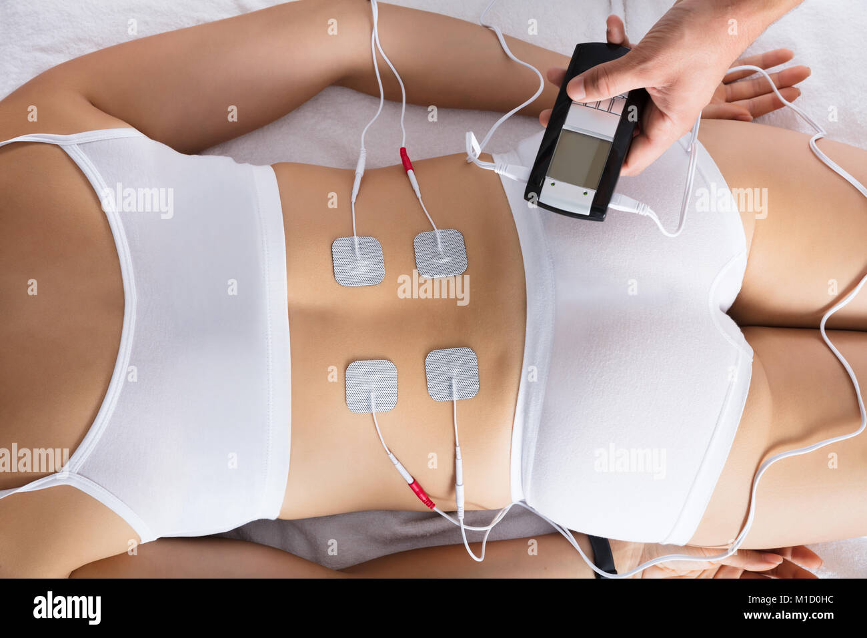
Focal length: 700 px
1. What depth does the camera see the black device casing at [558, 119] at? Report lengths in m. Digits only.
0.576
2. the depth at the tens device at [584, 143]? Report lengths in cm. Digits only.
57.1
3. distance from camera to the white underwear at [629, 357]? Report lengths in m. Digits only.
0.563
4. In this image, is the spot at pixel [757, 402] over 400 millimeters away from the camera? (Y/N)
Y
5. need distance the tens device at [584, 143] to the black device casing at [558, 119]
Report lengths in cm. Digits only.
3.0
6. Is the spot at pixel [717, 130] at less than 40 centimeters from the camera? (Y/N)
N
